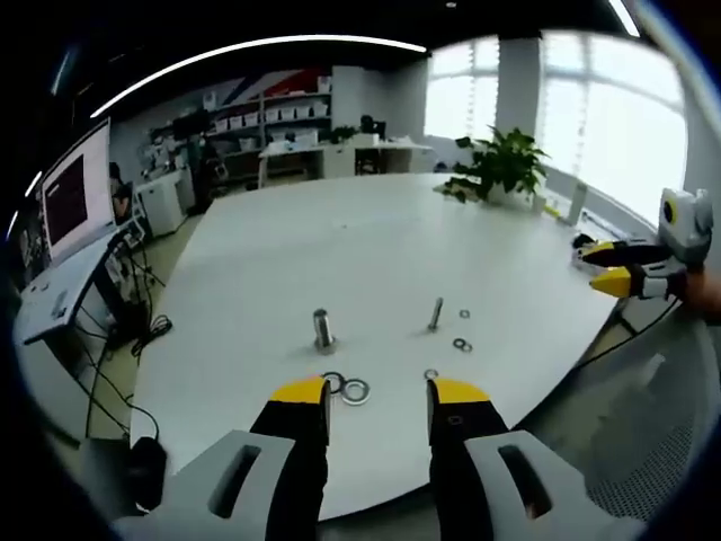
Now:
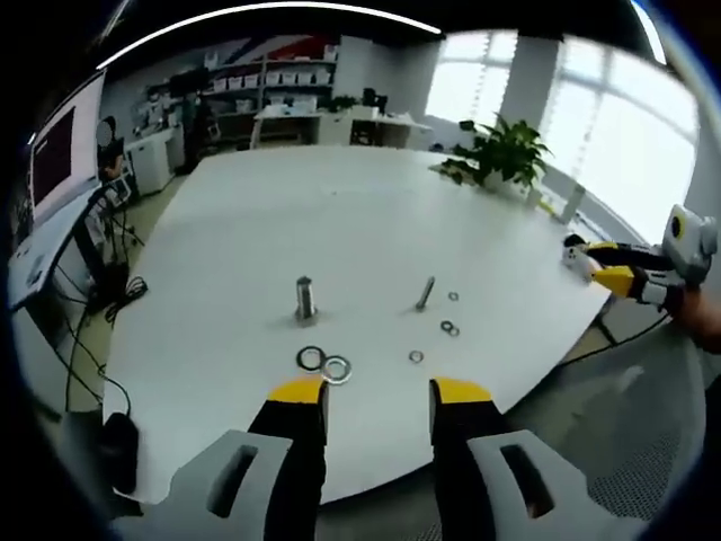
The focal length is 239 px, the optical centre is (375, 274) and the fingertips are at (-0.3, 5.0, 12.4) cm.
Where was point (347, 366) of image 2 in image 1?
[366, 388]
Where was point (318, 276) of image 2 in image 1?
[333, 308]
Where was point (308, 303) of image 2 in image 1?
[325, 333]
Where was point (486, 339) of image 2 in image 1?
[498, 352]
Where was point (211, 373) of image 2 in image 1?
[236, 401]
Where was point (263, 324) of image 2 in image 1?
[282, 354]
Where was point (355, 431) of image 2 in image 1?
[370, 447]
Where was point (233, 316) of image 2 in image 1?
[255, 348]
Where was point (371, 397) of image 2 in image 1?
[388, 415]
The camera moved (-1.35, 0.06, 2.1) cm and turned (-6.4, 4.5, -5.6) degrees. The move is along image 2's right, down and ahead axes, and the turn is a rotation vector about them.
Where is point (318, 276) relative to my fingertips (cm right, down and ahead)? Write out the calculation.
In image 1: (333, 308)
Lens distortion: small
Without the rotation = (333, 308) rotated by (6.4, -4.5, 5.6) degrees = (312, 276)
Disparity in x = 312 - 318 = -6 px, too small to triangulate
Depth: about 36.2 cm
Right of the camera: about -8.8 cm
Down from the camera: about 0.3 cm
From the fingertips = (right, down, depth) - fingertips = (-8.8, 0.3, 36.2) - (-0.3, 5.0, 12.4) = (-8.5, -4.7, 23.8) cm
Is that point where the fingertips would close? no
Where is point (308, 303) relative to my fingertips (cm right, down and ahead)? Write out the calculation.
In image 1: (325, 333)
Lens distortion: small
Without the rotation = (325, 333) rotated by (6.4, -4.5, 5.6) degrees = (302, 300)
Disparity in x = 302 - 308 = -6 px, too small to triangulate
Depth: about 27.4 cm
Right of the camera: about -7.9 cm
Down from the camera: about 3.4 cm
From the fingertips = (right, down, depth) - fingertips = (-7.9, 3.4, 27.4) - (-0.3, 5.0, 12.4) = (-7.6, -1.6, 15.0) cm
Is that point where the fingertips would close? no
